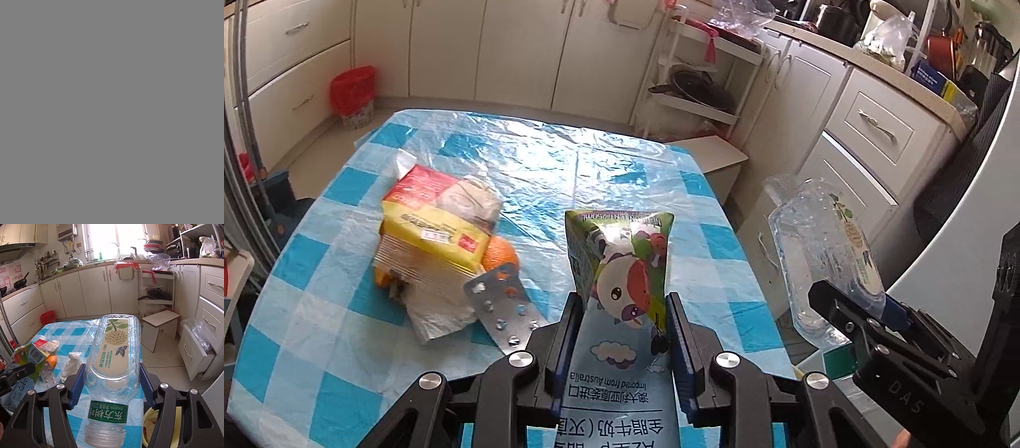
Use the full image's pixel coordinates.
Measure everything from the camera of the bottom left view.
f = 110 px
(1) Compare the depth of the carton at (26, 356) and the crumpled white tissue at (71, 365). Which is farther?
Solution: the crumpled white tissue
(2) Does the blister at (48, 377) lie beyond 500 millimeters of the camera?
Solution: no
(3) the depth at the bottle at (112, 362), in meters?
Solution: about 0.098 meters
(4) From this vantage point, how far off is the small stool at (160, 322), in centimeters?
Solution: about 75.6 centimeters
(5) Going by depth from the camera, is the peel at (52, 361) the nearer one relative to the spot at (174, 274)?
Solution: yes
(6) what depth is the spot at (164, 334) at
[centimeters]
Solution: about 104.4 centimeters
